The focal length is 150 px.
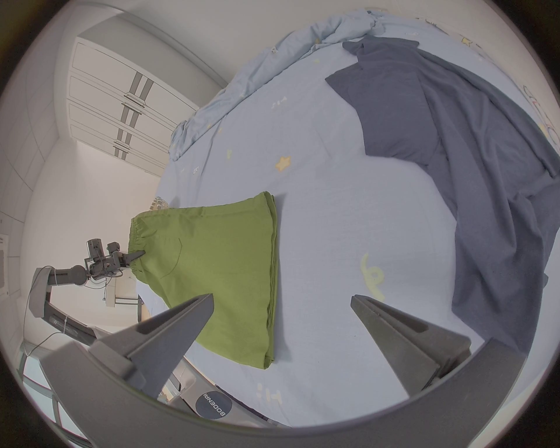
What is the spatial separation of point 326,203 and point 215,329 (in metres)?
0.279

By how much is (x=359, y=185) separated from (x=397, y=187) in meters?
0.048

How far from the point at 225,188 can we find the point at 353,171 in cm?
29.3

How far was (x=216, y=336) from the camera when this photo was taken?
214mm

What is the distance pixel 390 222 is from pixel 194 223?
388mm

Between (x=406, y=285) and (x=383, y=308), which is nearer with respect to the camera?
(x=383, y=308)

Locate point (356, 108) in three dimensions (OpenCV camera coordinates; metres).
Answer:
(0.136, -0.205, 0.208)

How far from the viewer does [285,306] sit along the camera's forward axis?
19.0 cm

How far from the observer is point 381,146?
0.166 meters

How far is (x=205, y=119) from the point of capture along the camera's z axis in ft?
2.113

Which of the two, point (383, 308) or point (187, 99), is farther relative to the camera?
point (187, 99)

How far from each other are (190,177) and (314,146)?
0.536 metres

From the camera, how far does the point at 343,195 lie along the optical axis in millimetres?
189

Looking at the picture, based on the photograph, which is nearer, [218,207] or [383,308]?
[383,308]

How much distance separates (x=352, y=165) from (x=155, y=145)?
2093 millimetres

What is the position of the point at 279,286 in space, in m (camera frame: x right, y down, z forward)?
(0.000, 0.088, 0.204)

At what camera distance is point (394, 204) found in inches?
5.87

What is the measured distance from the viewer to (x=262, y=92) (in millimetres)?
446

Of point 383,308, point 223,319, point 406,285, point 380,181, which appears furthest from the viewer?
point 223,319

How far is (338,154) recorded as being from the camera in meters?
0.210

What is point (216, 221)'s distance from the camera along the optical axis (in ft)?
1.000

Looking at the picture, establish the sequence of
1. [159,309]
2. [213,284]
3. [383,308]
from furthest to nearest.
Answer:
[159,309], [213,284], [383,308]

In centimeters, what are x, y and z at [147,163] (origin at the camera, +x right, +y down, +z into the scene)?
(-184.2, -84.3, 158.0)
